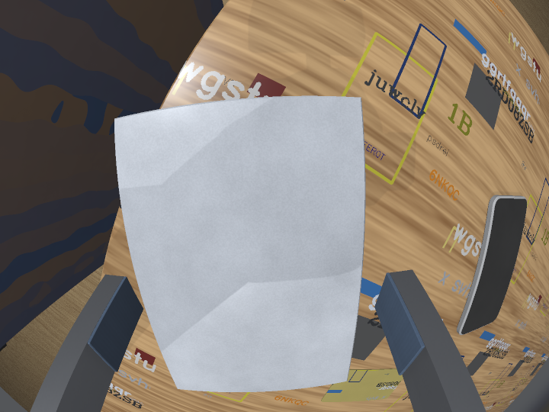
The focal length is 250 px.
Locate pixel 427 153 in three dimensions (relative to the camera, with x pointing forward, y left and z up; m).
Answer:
(0.151, -0.110, 0.038)

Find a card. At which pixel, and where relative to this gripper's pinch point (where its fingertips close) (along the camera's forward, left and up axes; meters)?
(364,386), offset (0.100, -0.100, -0.147)

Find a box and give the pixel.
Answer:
[248, 237]

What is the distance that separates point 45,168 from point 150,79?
30.6cm

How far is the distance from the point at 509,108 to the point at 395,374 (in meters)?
0.291

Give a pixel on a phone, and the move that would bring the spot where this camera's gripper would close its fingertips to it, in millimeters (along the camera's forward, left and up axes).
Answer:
(494, 262), offset (74, -220, -17)

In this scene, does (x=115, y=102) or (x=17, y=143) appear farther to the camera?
(x=115, y=102)

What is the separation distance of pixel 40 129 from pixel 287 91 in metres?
0.358

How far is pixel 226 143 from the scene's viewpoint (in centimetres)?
9.9

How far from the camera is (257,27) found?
0.130m

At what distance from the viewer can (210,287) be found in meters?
0.110

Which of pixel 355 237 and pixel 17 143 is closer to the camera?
pixel 355 237

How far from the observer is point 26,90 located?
0.551 feet

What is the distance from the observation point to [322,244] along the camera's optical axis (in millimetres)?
109

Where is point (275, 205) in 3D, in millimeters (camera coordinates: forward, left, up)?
(105, 0, 0)

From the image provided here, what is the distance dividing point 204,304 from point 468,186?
209 mm

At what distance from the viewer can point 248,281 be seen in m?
0.111

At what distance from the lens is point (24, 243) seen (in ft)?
0.860

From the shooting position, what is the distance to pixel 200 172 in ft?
0.329

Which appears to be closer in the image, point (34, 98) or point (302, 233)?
point (302, 233)
